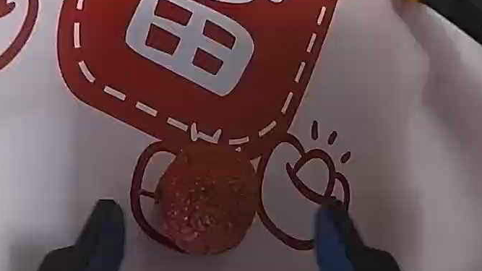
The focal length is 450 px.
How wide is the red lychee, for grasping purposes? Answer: Looks like 3.0 cm.
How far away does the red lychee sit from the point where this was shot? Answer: Around 11.7 cm.
